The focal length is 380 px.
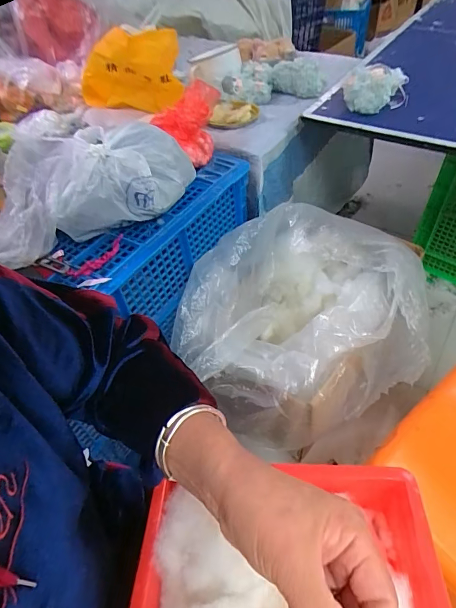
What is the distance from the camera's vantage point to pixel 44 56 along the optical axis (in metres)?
0.938

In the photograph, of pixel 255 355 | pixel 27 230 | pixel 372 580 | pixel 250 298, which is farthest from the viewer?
pixel 250 298

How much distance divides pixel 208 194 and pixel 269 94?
393 mm

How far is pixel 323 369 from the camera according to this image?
0.688 m

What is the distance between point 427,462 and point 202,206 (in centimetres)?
56.5

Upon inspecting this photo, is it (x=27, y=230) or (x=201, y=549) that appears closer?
(x=201, y=549)

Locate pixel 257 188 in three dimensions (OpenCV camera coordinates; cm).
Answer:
(6.1, -24.1, 80.3)

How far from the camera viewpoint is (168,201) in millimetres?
620

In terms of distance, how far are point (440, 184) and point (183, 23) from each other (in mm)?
988

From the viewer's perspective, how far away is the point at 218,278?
2.337ft

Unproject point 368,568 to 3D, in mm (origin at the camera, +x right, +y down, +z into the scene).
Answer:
(79, 149, 217)

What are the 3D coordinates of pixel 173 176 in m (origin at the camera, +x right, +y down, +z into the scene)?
(-0.090, -0.208, 0.628)

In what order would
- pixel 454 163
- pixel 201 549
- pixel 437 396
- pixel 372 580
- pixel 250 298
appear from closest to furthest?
pixel 372 580 → pixel 201 549 → pixel 437 396 → pixel 250 298 → pixel 454 163

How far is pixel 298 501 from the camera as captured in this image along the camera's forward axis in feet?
0.760

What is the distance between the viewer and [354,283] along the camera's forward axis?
32.62 inches

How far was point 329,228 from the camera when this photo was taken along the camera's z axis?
80.4cm

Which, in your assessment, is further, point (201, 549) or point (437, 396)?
point (437, 396)

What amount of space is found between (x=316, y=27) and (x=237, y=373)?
172.7cm

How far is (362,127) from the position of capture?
0.792 metres

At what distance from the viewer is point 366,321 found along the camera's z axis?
0.751 metres

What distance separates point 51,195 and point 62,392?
1.205ft

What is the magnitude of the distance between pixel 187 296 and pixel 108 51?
1.677ft
